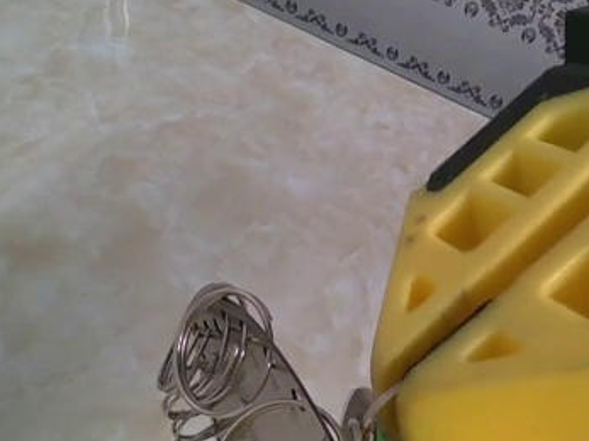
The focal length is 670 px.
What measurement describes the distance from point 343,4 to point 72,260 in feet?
1.375

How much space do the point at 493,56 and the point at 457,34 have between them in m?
0.041

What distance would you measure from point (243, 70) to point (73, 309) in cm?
26.8

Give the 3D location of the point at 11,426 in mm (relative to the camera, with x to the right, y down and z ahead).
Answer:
(-137, 101, 334)

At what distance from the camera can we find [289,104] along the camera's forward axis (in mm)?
550

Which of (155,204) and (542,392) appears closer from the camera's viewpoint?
(542,392)

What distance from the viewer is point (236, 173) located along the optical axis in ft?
1.589

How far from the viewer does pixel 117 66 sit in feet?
1.780

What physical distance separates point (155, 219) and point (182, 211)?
0.062ft

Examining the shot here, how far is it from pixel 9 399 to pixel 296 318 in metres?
0.160

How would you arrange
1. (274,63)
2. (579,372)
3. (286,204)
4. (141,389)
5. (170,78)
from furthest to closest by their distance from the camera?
(274,63), (170,78), (286,204), (141,389), (579,372)

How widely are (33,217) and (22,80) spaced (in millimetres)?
136

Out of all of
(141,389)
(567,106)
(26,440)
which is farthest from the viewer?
(141,389)

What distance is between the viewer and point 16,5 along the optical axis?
1.875ft

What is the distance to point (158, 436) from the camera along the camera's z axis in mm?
342

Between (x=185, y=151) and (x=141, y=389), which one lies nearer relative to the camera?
(x=141, y=389)

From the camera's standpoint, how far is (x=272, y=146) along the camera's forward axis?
0.511 m

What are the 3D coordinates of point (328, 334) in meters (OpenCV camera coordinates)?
(0.021, 0.069, 0.402)

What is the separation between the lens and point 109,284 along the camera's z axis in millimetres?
402

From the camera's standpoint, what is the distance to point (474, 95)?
0.684 metres

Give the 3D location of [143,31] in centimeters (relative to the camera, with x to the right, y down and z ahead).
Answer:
(-12.4, -15.7, 58.2)

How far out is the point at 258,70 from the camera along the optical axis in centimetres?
57.5
